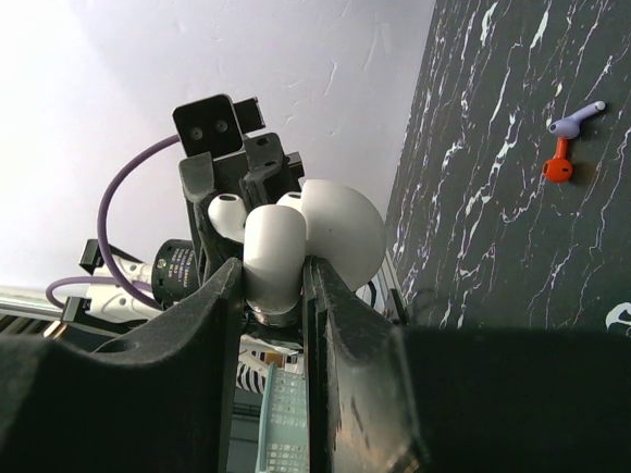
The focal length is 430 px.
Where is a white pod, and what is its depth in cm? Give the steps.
Pixel: (274, 228)
Endpoints: (274, 204), (274, 314)
Size in the image = 314 - 204 = 110 px
Real size ≈ 3.4 cm
Distance = focal length · real size / size in the image = 430 · 3.4 / 110 = 13.3 cm
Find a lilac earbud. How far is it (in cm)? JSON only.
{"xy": [567, 127], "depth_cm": 25.9}
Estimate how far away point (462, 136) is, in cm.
46.3
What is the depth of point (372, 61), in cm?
72.6
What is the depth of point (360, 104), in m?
0.76
